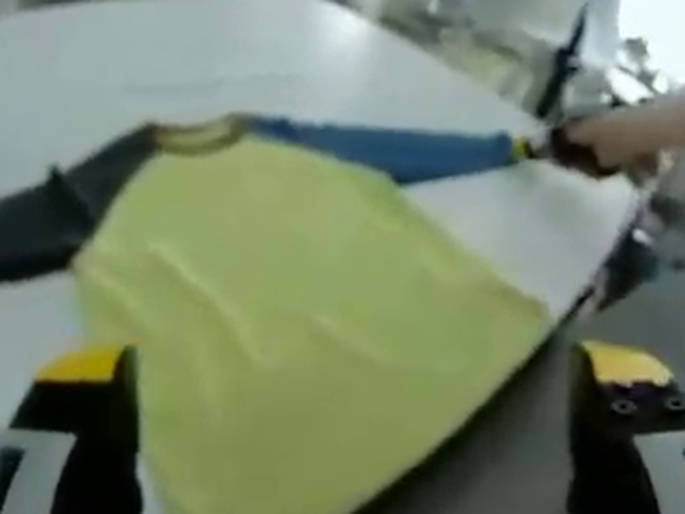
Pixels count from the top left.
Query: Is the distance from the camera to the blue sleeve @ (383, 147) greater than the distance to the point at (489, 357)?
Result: Yes.
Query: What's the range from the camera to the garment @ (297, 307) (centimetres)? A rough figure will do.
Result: 33 cm or so.
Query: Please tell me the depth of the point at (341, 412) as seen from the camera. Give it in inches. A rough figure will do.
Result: The point at (341, 412) sits about 11 in away.
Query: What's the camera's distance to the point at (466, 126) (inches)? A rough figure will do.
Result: Looks like 26 in.
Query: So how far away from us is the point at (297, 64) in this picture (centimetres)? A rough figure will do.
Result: Roughly 70 cm from the viewpoint.
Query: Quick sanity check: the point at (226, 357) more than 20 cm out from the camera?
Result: Yes.
